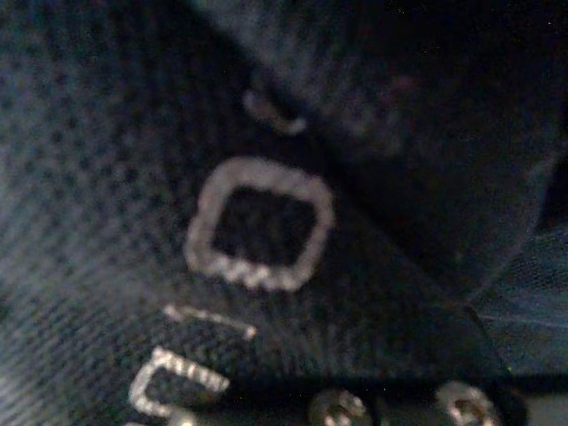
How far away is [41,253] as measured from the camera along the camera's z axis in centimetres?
6.1

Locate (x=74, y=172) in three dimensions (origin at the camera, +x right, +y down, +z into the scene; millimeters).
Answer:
(-34, -6, 57)

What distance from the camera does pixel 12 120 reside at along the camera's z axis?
5.7 cm

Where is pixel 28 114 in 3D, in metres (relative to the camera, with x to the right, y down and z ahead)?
(-0.041, -0.015, 0.057)

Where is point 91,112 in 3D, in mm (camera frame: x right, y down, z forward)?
(-31, -16, 57)

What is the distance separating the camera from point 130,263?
0.200ft

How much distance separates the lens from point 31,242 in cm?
6.0

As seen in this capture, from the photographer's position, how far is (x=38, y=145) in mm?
57

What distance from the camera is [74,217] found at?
5.9 centimetres

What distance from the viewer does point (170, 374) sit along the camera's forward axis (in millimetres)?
61

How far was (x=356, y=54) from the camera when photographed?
6.1 centimetres

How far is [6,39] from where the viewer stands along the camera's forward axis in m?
0.053
